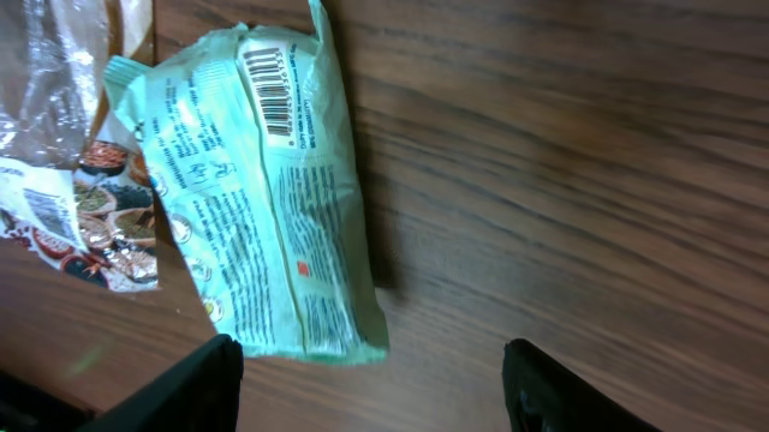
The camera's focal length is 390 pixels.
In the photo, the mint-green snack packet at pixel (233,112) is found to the left of the gripper.
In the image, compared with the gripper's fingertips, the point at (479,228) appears higher.
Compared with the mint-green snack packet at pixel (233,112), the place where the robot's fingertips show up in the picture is lower.
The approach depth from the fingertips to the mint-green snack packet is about 2 inches.
